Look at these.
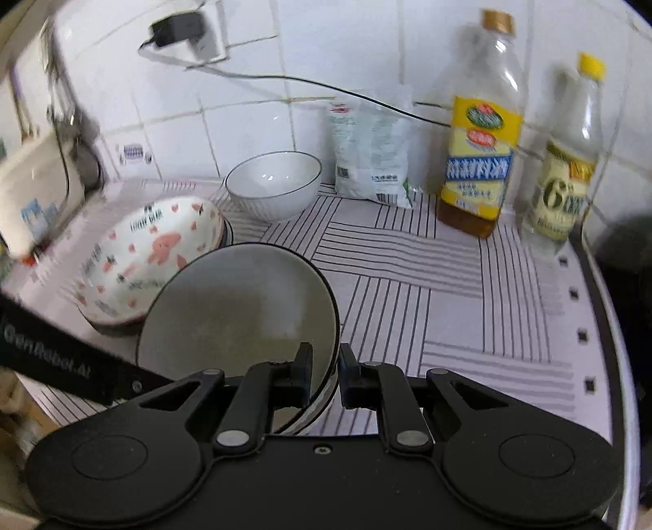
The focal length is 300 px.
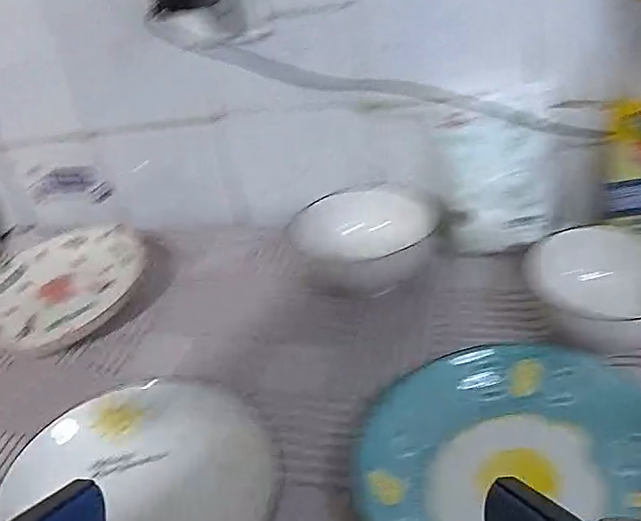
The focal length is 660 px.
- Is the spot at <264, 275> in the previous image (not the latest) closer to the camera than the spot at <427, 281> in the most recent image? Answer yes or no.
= Yes
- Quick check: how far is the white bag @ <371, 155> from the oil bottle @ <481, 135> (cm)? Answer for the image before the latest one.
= 12.1
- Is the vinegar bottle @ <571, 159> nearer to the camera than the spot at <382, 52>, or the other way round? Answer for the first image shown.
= vinegar bottle @ <571, 159>
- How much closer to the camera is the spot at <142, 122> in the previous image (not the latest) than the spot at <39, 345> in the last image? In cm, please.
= 14.2
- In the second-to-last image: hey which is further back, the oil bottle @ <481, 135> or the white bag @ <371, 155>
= white bag
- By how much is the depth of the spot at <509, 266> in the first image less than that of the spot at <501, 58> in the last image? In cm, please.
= 19.0
